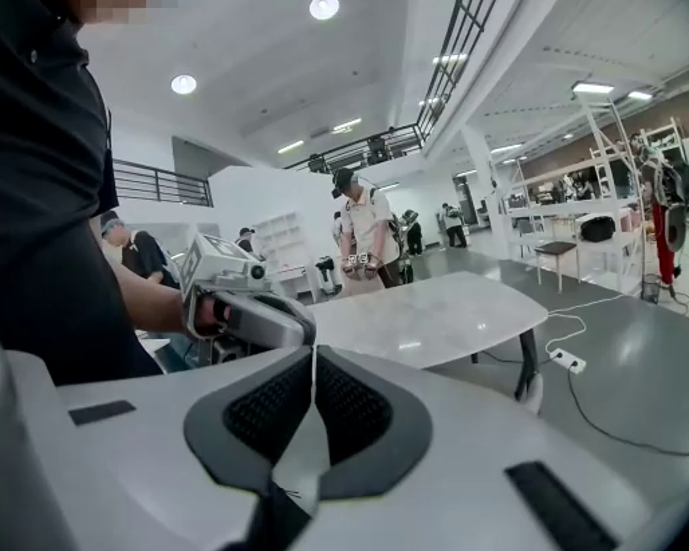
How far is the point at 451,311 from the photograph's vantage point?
0.667 metres

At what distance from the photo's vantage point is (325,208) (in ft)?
13.914

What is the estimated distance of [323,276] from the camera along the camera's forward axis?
4.236m

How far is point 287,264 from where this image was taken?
4518mm

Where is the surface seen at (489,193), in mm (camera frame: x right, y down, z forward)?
(2458, -1274, 2880)

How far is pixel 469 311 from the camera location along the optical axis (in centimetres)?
62.2

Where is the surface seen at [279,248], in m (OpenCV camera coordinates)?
(-1.488, -0.603, 4.450)

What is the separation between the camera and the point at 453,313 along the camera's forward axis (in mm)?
649

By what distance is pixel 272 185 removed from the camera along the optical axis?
4.084 metres

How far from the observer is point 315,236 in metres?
4.318

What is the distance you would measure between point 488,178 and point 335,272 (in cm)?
333.6

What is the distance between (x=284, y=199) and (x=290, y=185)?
32.5 centimetres

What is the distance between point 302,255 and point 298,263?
0.703 ft

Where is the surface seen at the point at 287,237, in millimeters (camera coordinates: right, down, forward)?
(-1274, -835, 4356)

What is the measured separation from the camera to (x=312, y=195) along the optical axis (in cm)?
415.5
